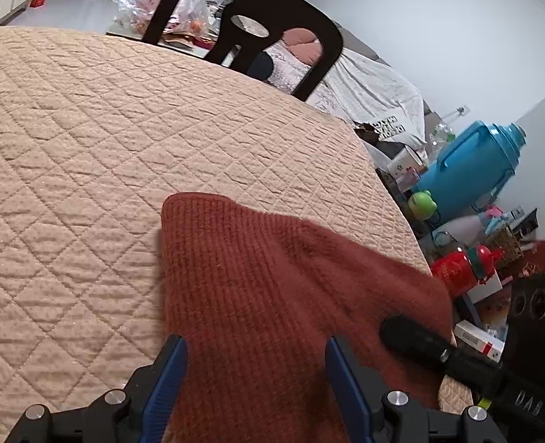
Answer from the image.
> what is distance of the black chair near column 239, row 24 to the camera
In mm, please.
511 mm
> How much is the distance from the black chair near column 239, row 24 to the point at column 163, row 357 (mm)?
633 mm
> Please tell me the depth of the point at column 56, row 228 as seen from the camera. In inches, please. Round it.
6 in
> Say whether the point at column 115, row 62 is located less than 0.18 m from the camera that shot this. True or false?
false
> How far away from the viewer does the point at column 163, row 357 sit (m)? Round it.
0.09 m
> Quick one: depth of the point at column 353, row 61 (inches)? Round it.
84 in
